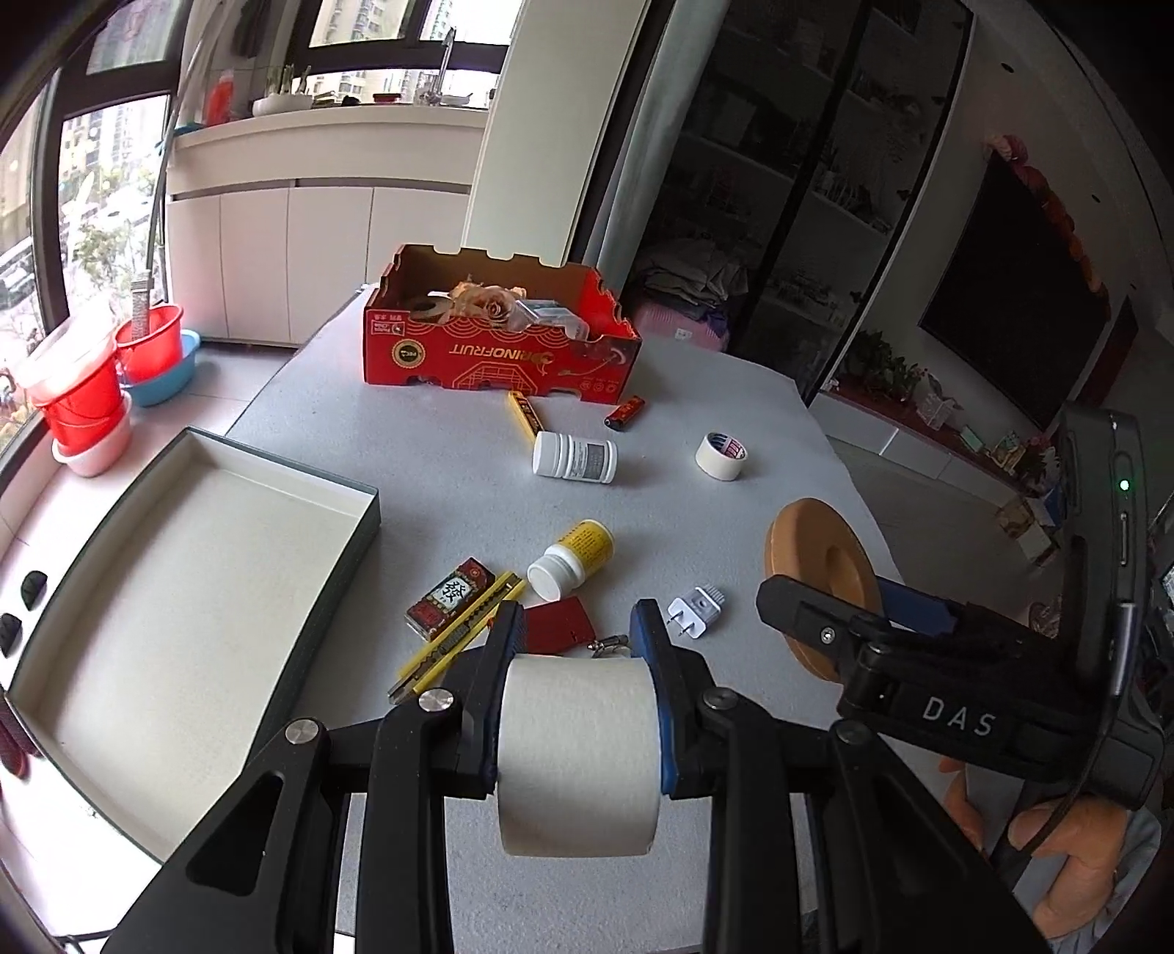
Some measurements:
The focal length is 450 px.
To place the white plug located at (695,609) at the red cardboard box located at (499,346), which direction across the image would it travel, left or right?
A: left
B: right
A
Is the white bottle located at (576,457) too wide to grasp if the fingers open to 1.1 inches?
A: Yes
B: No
A
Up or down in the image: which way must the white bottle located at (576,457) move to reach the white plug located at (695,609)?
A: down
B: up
A
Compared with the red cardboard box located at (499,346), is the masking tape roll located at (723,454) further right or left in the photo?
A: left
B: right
B
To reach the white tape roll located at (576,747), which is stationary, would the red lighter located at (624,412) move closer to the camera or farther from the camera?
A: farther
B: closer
B
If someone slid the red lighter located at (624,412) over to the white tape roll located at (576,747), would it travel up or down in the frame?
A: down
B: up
A
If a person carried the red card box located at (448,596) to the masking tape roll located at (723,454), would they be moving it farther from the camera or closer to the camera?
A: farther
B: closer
A
